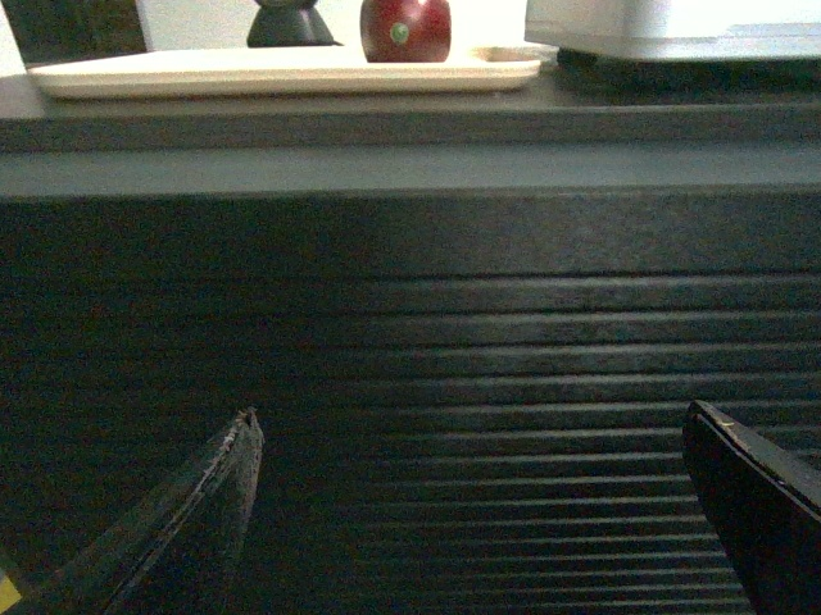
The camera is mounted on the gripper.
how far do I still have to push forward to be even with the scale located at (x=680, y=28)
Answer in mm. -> 214 millimeters
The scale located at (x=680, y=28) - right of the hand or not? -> Yes
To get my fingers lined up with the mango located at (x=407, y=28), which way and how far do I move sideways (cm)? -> 1.6 centimeters left
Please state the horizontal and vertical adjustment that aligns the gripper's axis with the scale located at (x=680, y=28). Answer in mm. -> 120 millimeters right, 65 millimeters up
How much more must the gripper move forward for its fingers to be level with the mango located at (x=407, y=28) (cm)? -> 34.8 centimeters
